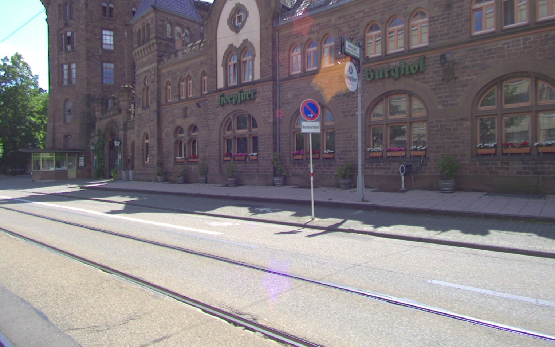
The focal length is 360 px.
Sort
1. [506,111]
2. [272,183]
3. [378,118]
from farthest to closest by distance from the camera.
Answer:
[272,183]
[378,118]
[506,111]

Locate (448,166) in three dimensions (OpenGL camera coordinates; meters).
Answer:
(5.90, 0.24, -12.83)

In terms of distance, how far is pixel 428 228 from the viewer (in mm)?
8479

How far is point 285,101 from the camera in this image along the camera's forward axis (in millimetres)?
18012

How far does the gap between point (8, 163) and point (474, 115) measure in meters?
69.5

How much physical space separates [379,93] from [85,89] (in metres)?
32.9

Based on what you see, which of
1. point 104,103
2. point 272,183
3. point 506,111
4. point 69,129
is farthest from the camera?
point 69,129

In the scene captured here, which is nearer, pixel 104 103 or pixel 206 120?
pixel 206 120

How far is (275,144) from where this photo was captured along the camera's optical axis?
59.9 feet

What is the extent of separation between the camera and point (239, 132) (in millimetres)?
19965

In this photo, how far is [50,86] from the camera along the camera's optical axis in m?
38.2

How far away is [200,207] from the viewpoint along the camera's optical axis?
1317 cm

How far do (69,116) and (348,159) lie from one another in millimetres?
33706

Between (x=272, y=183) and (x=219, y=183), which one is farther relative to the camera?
(x=219, y=183)

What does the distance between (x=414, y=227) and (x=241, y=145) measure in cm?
1280

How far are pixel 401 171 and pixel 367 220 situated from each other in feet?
18.6

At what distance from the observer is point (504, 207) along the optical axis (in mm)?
9668

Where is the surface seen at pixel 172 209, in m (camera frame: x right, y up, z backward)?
(-3.81, -1.27, -13.09)

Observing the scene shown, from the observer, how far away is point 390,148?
14899 mm

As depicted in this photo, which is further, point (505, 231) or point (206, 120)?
point (206, 120)

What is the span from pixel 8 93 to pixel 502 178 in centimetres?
7137

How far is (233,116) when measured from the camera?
2015 centimetres

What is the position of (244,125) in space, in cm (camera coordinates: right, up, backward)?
(-184, 257, -1974)
